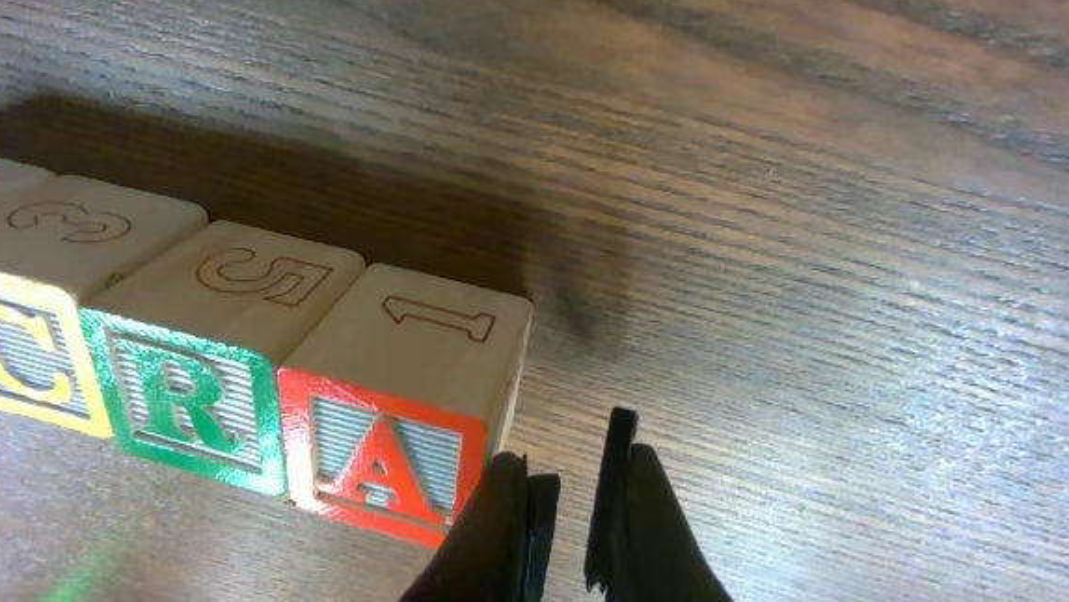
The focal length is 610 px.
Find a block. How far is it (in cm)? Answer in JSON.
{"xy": [194, 330], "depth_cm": 8.4}
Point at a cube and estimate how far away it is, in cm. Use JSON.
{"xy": [49, 241], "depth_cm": 9.2}
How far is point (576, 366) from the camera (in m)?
0.11
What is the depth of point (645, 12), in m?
0.08
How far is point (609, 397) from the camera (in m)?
0.11
